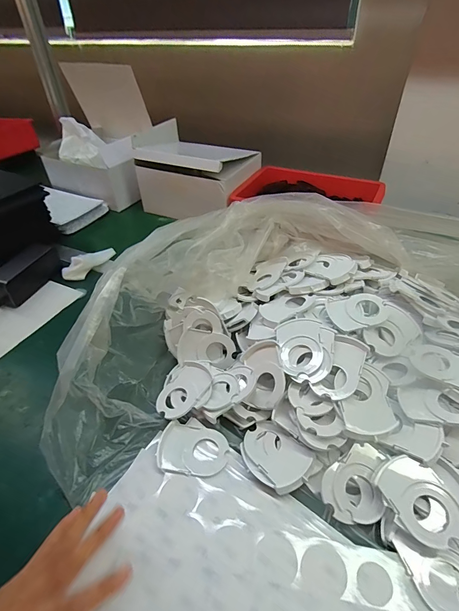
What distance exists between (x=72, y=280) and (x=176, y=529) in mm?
497

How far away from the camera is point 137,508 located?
0.345 metres

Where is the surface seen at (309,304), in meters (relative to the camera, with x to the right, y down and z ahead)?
(0.111, -0.001, 0.469)

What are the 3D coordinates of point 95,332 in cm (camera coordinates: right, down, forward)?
(-15.6, 3.1, 39.5)

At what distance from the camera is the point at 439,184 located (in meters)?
1.027

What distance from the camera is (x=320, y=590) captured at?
0.967 feet

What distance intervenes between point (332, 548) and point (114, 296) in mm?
356

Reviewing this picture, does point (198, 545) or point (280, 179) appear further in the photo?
point (280, 179)

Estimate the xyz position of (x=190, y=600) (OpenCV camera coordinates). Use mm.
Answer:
(-33, 252, 290)

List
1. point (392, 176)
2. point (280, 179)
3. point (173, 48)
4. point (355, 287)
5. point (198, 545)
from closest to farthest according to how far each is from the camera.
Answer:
point (198, 545) → point (355, 287) → point (280, 179) → point (392, 176) → point (173, 48)

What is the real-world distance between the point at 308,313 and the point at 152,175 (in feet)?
1.880

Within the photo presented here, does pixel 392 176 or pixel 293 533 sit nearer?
pixel 293 533

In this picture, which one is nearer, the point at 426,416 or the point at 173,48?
the point at 426,416

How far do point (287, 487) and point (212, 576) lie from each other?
0.104 metres

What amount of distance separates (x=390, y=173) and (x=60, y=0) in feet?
6.188

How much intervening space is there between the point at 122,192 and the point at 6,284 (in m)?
0.394

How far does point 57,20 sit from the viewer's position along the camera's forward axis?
1797 mm

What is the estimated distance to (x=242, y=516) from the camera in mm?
340

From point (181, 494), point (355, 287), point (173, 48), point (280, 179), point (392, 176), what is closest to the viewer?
point (181, 494)

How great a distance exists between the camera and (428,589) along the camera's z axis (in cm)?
29.3

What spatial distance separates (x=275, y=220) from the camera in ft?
1.778

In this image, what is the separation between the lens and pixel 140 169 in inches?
31.83

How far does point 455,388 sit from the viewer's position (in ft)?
1.192
